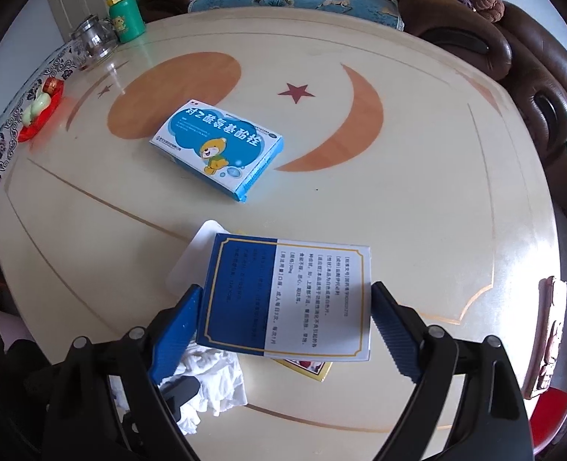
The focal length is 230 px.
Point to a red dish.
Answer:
(42,109)

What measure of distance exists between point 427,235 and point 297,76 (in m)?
0.227

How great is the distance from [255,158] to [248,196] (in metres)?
0.031

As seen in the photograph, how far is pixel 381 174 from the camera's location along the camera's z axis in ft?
0.601

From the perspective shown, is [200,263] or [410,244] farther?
[410,244]

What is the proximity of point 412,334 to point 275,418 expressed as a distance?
12.3 cm

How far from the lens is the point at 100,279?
0.156 m

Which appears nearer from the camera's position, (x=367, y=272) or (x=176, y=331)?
(x=176, y=331)

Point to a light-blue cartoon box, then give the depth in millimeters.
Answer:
[218,150], 168 millimeters

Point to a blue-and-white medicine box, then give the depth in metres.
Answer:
(288,290), 0.109 metres

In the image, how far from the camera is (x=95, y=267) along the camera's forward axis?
160 millimetres

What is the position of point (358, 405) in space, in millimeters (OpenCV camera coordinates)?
(53, 128, 124)

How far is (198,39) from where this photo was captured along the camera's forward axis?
0.292m

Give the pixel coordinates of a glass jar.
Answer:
(93, 38)

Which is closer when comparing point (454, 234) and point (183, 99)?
point (454, 234)

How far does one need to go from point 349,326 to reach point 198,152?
162 mm

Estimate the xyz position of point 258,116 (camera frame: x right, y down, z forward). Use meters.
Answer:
(-0.025, -0.113, 0.207)

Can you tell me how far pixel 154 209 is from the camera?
177 millimetres

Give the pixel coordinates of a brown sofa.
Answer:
(530,68)

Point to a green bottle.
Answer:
(125, 15)

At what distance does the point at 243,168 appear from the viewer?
163 millimetres

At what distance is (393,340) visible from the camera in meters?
0.080

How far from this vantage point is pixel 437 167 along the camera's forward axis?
0.186m
